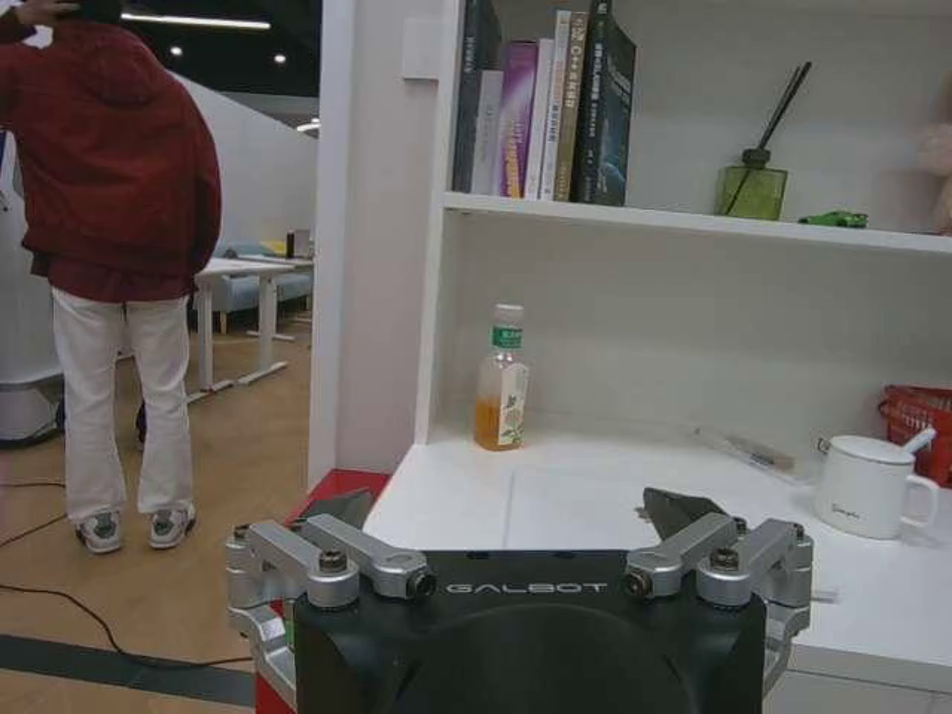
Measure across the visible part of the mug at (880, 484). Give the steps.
Physical span: about 11.0 cm
Edges: (868, 535), (891, 443)
Span in pixels = sqrt((891 - 868)^2 + (535 - 443)^2) = 95 px
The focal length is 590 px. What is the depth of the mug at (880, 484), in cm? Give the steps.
Depth = focal length * physical span / span in pixels = 590 * 11.0 / 95 = 68.3 cm
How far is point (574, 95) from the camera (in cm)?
75.0
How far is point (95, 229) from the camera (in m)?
1.582
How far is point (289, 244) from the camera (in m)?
4.913
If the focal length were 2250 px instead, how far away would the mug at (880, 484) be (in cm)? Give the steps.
Depth = focal length * physical span / span in pixels = 2250 * 11.0 / 95 = 260.5 cm
